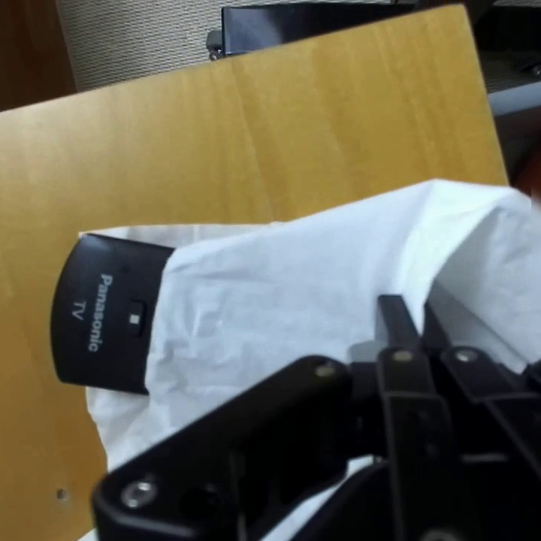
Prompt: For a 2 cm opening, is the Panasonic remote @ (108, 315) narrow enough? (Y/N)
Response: N

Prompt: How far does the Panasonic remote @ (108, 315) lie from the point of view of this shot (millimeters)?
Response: Roughly 180 mm from the viewpoint.

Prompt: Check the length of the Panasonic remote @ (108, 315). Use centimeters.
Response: Around 5 cm long.

